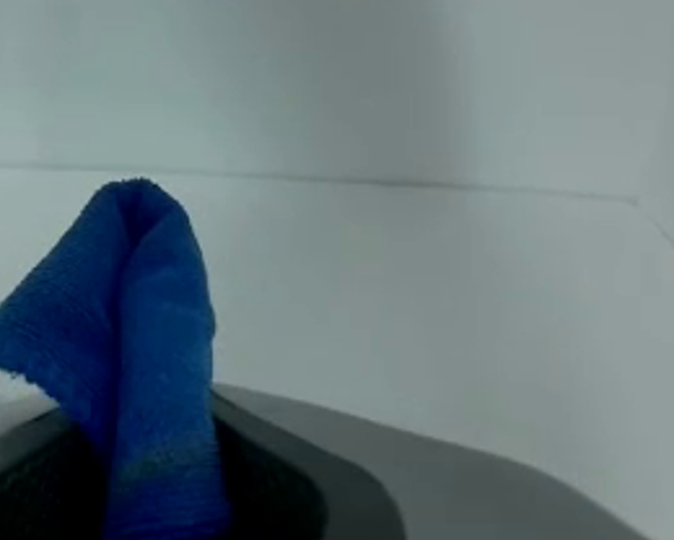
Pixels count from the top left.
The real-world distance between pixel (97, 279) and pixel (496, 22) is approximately 16.1 inches.
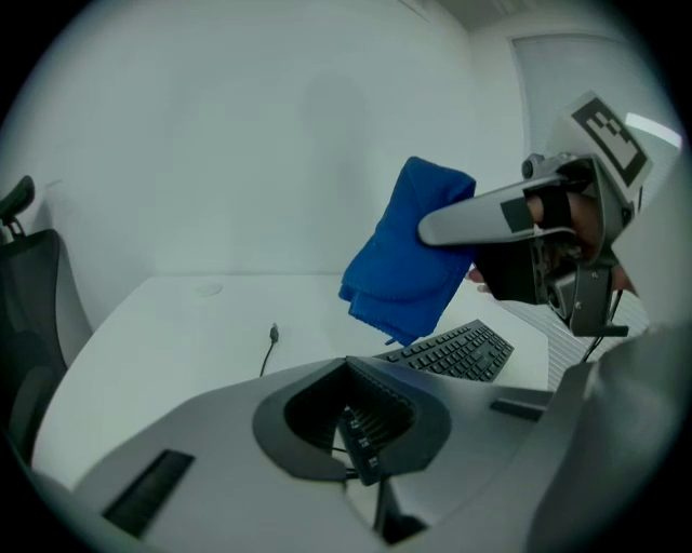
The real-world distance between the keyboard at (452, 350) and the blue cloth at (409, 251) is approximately 9.1 inches.
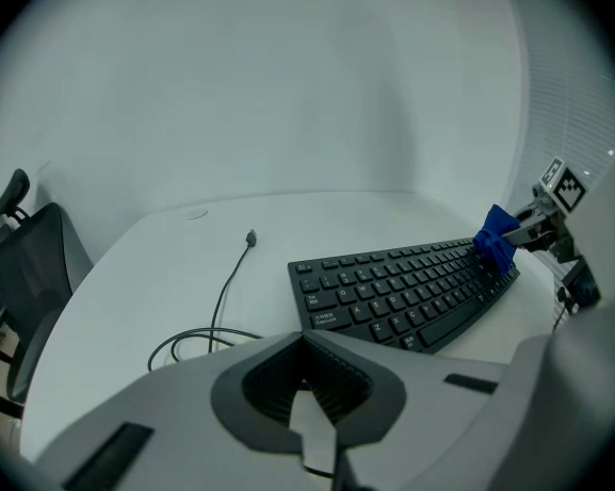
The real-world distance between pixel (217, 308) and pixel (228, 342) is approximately 1.6 inches.
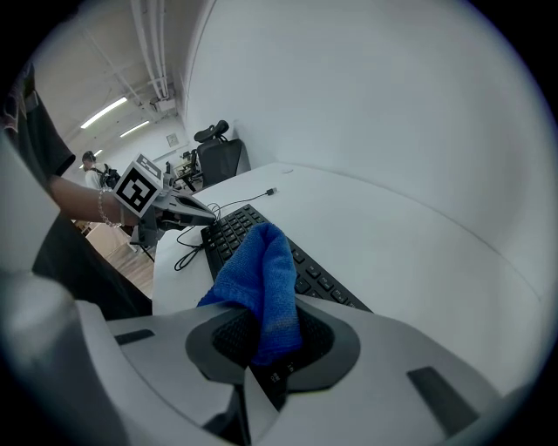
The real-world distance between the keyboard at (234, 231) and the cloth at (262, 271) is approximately 6.5 inches.
